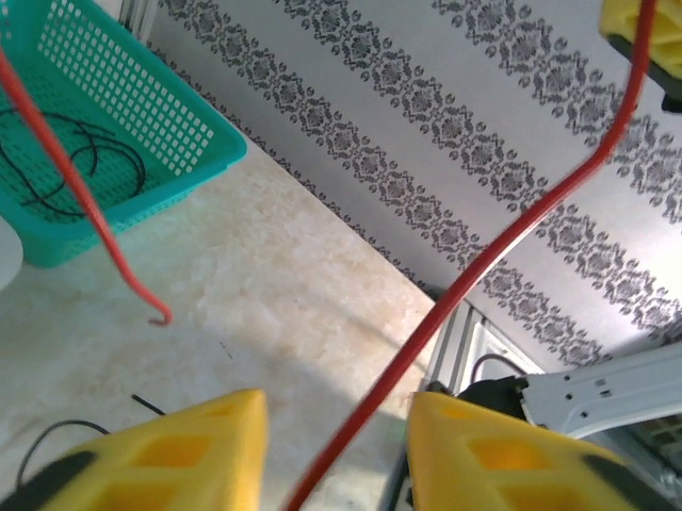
**How far is the surface at [145, 209] from where the picture was taken? Answer in a sentence.**
The camera sees the surface at [145, 209] at a depth of 352 mm.

**How far is the surface at [600, 316] from where the picture was taken? Answer in a sentence.**
The camera sees the surface at [600, 316] at a depth of 663 mm.

**How far is the surface at [619, 38] from where the picture was taken? Answer in a sentence.**
The camera sees the surface at [619, 38] at a depth of 116 mm.

**How far is the surface at [553, 170] from where the picture was taken? Answer in a sentence.**
The camera sees the surface at [553, 170] at a depth of 588 mm.

**How far is the surface at [241, 205] from where the picture was taken? Answer in a sentence.**
The camera sees the surface at [241, 205] at a depth of 575 mm.

**How far is the surface at [99, 369] from where the picture was taken? Answer in a sentence.**
The camera sees the surface at [99, 369] at a depth of 356 mm.

**Compute the depth of the surface at [647, 401] in camera coordinates. Answer in a sentence.**
The surface at [647, 401] sits 357 mm from the camera.

**Based on this photo, what's the distance between the surface at [145, 209] and the surface at [619, 38]? Answer in a sentence.**
The distance of the surface at [145, 209] from the surface at [619, 38] is about 336 mm.

